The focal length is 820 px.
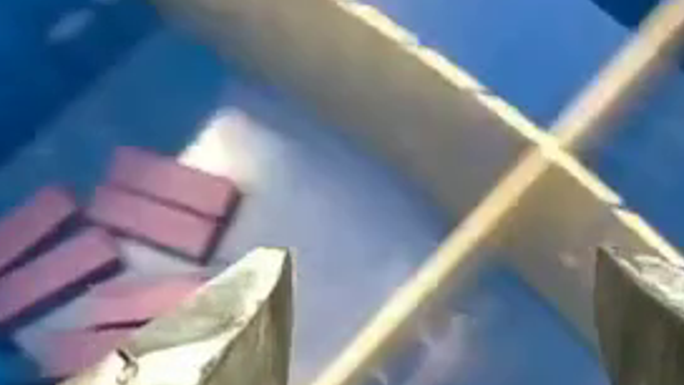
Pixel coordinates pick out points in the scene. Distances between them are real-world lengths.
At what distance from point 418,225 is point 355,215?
37 mm

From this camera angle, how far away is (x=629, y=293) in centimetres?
9.3

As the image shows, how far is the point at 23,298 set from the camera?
0.46 meters

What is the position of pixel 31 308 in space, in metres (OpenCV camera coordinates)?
(-0.171, 0.063, 0.459)

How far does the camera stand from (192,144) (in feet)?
1.61

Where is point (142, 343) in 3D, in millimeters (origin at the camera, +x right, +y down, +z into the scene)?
(-19, 14, 78)

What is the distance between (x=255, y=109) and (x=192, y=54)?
5.7 cm

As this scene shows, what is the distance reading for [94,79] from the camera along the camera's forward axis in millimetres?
503

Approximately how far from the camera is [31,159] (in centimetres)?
49.3

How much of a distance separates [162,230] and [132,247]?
0.93 inches

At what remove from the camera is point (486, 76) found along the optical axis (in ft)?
1.57

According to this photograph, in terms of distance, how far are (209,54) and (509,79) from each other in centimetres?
18.5

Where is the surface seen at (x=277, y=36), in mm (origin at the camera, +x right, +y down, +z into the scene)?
(-31, -77, 394)

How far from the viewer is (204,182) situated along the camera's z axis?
47.3 centimetres

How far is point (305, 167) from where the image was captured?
478mm

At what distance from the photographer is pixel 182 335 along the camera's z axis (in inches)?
3.10
